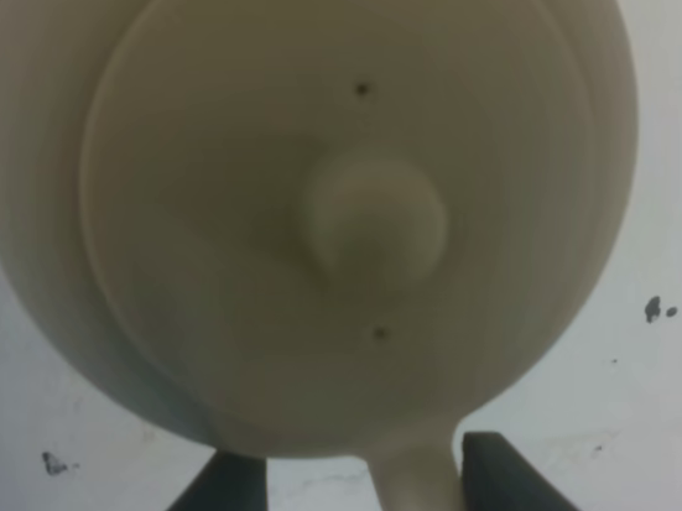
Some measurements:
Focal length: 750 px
point (x=160, y=462) camera range	178 millimetres
dist point (x=105, y=460) to point (x=551, y=458)	115 millimetres
point (x=9, y=51)/point (x=115, y=452) farther from lens	point (x=115, y=452)
point (x=53, y=470) depth (from camera)	174 millimetres
